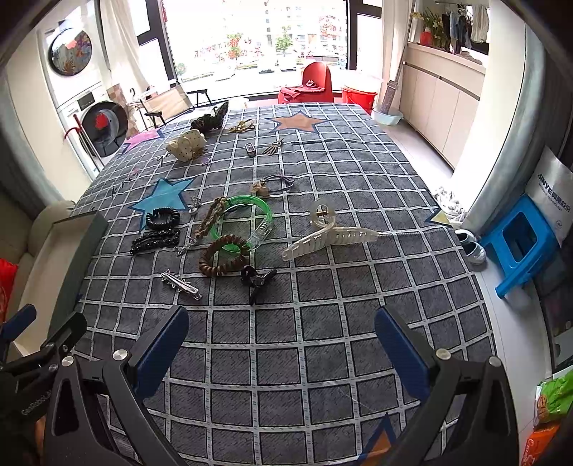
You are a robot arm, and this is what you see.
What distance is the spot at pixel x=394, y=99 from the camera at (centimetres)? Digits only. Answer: 151.6
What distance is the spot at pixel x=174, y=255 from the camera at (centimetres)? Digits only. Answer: 25.1
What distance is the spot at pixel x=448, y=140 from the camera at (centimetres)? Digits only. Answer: 108.0
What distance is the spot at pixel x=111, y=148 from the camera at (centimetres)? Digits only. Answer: 139.0
